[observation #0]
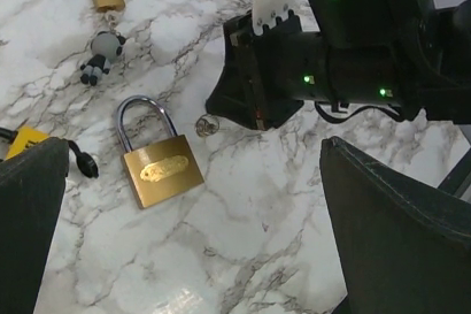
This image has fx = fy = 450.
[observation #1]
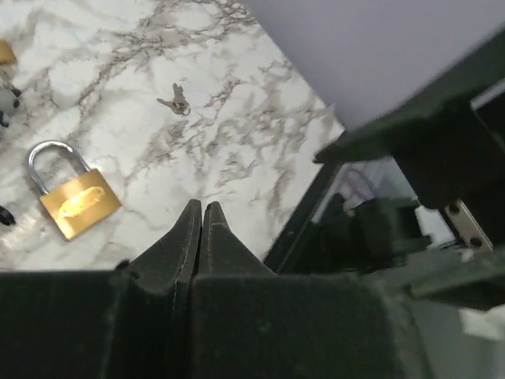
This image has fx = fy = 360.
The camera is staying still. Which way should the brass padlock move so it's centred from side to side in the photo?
right
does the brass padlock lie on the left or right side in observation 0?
left
